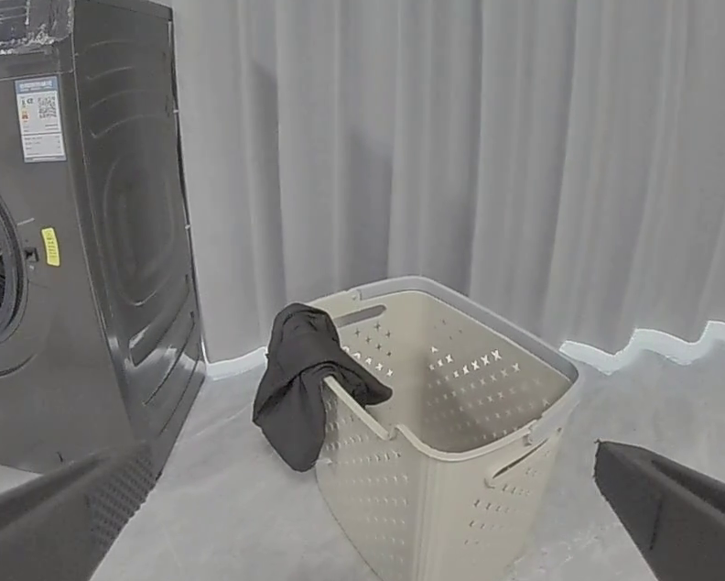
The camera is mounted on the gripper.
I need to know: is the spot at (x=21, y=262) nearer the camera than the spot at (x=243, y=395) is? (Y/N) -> Y
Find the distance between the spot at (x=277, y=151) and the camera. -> 92.1cm
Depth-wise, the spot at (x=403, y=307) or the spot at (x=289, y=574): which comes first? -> The spot at (x=289, y=574)
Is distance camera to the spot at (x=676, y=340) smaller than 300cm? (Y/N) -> Y
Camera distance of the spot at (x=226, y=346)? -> 116.6cm
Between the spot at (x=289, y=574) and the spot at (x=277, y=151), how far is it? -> 76.0cm
